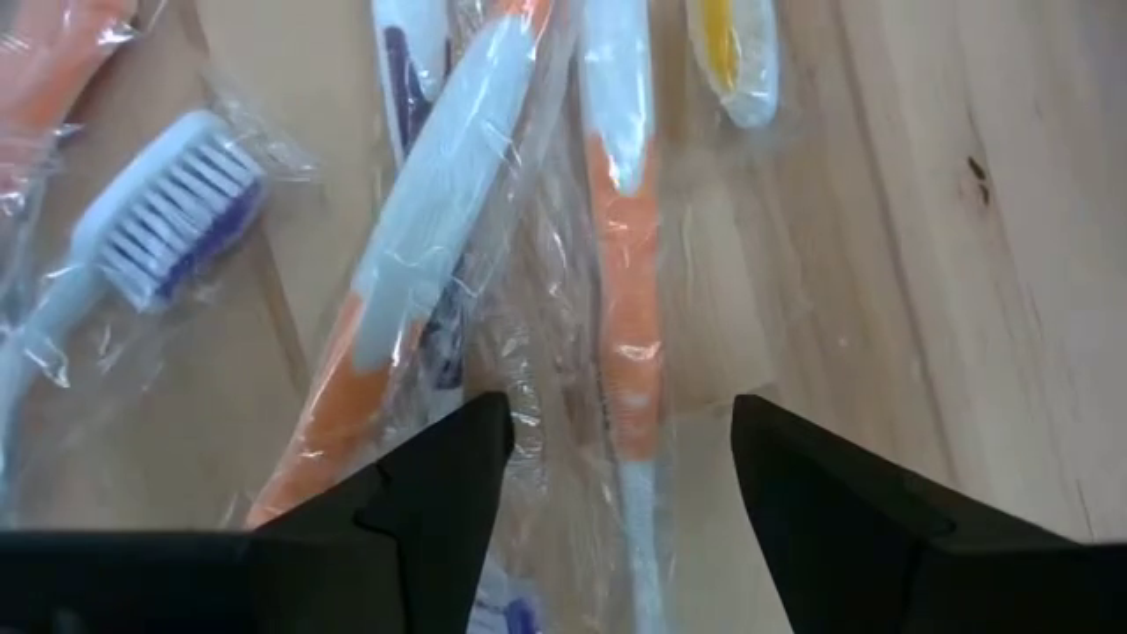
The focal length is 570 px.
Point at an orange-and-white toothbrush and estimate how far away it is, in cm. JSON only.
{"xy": [432, 208], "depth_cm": 8.1}
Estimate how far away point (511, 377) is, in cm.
8.8
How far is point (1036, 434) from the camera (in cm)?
10.3
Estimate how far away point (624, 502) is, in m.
0.09
